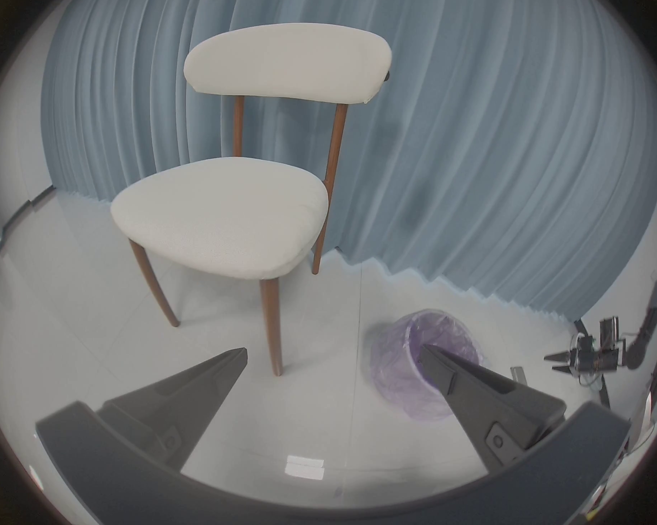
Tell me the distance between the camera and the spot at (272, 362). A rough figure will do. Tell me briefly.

16 inches or so.

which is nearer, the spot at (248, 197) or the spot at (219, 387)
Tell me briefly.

That's the spot at (219, 387).

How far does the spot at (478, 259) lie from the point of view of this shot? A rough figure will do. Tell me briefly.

Around 29 inches.

